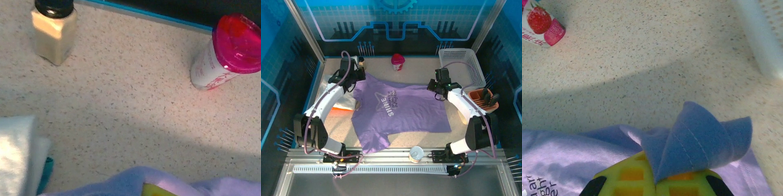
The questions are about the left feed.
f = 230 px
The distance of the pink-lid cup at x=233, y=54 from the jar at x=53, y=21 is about 233mm.
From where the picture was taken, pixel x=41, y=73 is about 335mm away.
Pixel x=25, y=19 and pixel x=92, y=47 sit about 110mm from each other.
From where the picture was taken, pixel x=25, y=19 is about 364mm away.
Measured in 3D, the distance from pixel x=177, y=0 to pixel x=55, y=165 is 363mm.
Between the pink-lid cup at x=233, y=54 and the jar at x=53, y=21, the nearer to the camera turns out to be the jar.
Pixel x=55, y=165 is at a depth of 287mm.
